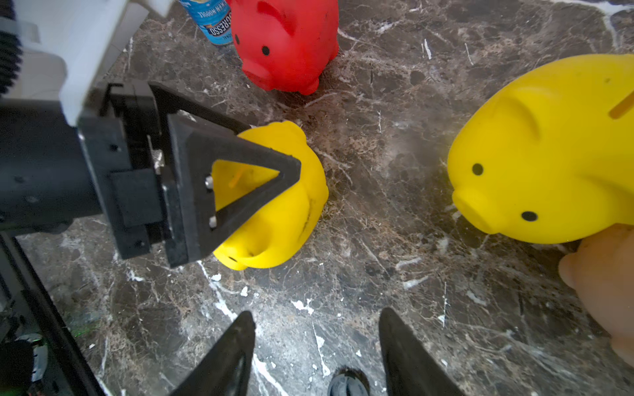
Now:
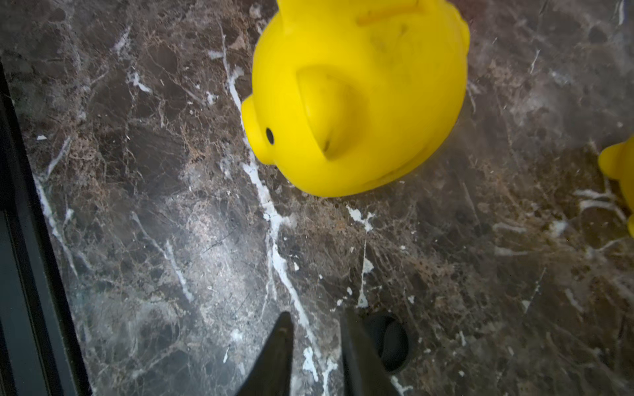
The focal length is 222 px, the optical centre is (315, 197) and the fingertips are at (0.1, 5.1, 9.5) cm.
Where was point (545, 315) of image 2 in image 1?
[460, 321]
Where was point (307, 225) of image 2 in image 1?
[270, 329]
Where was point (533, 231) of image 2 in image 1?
[426, 257]
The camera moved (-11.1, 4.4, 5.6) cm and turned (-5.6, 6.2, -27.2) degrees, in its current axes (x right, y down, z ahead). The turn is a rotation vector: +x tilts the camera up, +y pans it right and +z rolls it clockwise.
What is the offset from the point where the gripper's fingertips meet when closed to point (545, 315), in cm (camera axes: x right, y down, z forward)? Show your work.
In image 1: (460, 321)
Lens distortion: small
With the camera's turn undone = (460, 321) rotated by (5.6, -6.2, 27.2) degrees = (363, 331)
Shift in x = 363 - 545 = -182 px
Pixels from centre = 363 - 315 = 48 px
Depth = (focal length × move right - pixels from centre × move ahead) / shift = (222 × (-11.1) - 48 × 5.6) / (-182) = (-2464.2 - 268.8) / (-182) = -2733 / (-182) = 15.0 cm
Right of the camera ≈ 15.6 cm
Down from the camera ≈ 7.5 cm
From the fingertips = (right, down, depth) - fingertips = (15.6, 7.5, 15.0) - (0.1, 5.1, 9.5) = (15.5, 2.4, 5.5) cm
Between the fingers? no
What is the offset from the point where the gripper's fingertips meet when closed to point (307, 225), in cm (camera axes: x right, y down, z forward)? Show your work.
In image 1: (270, 329)
Lens distortion: small
With the camera's turn undone = (270, 329) rotated by (5.6, -6.2, 27.2) degrees = (197, 267)
Shift in x = 197 - 307 = -110 px
Pixels from centre = 197 - 315 = -118 px
Depth = (focal length × move right - pixels from centre × move ahead) / shift = (222 × (-11.1) - (-118) × 5.6) / (-110) = (-2464.2 - (-660.8)) / (-110) = -1803.4 / (-110) = 16.4 cm
Right of the camera = (x - centre x) × depth / focal length = (307 - 315) × 16.4 / 222 = -0.6 cm
Down from the camera = (y - centre y) × depth / focal length = (225 - 197) × 16.4 / 222 = 2.1 cm
From the fingertips = (right, down, depth) - fingertips = (-0.6, 2.1, 16.4) - (0.1, 5.1, 9.5) = (-0.7, -3.0, 6.9) cm
Between the fingers? no
